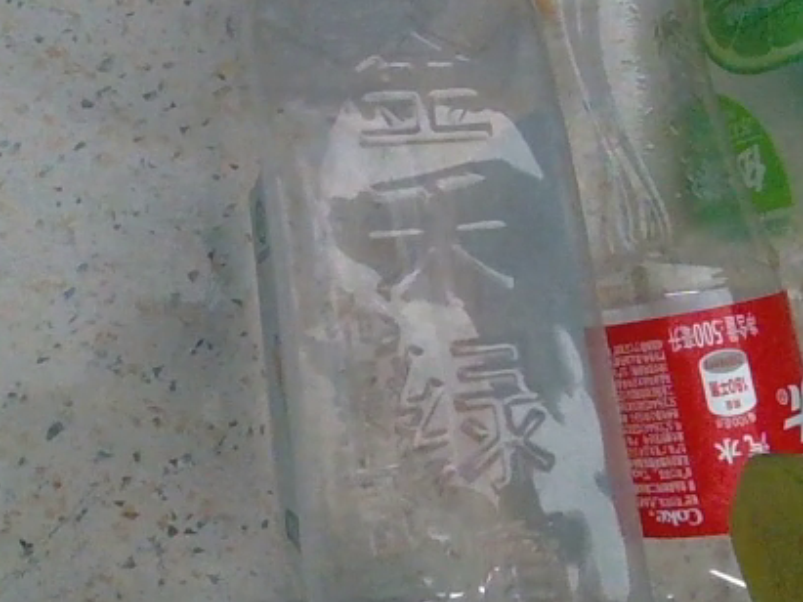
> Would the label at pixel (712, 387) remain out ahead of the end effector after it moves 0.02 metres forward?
Yes
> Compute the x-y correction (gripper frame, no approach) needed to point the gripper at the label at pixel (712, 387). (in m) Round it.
The gripper should go 0.07 metres to the right and 0.03 metres down.
